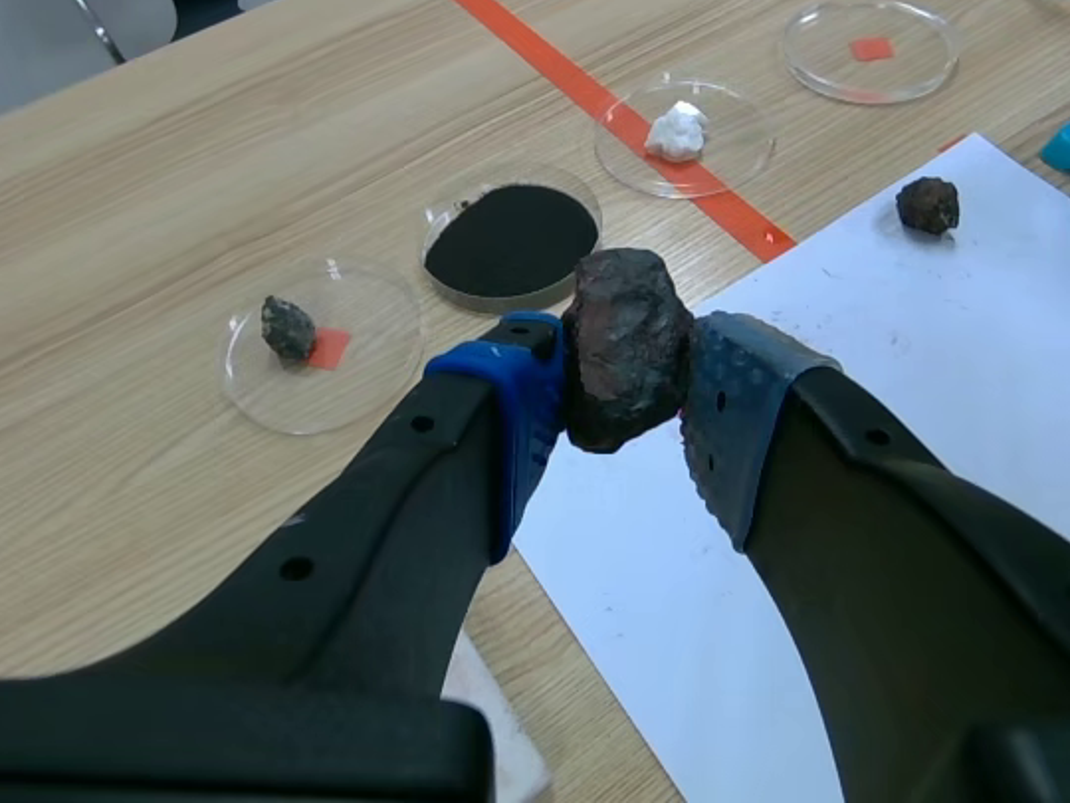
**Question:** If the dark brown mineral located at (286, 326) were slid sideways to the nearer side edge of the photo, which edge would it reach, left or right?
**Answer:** Left

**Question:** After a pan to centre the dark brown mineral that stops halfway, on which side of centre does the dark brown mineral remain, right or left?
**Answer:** Left

